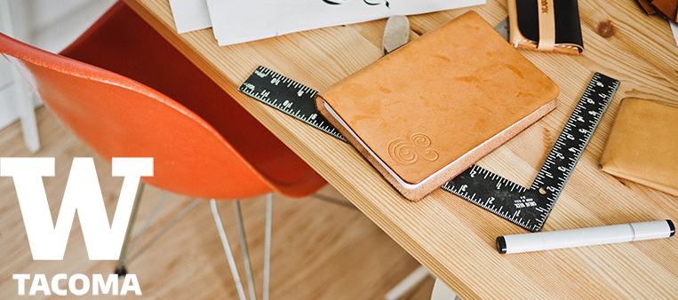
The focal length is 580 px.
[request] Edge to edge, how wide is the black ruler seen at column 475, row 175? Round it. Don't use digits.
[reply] seventeen centimetres
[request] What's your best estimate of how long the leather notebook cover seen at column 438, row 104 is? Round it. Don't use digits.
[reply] nineteen centimetres
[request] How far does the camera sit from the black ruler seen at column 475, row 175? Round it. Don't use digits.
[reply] fifty-four centimetres
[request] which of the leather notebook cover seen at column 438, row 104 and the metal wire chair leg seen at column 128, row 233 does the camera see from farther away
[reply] the metal wire chair leg
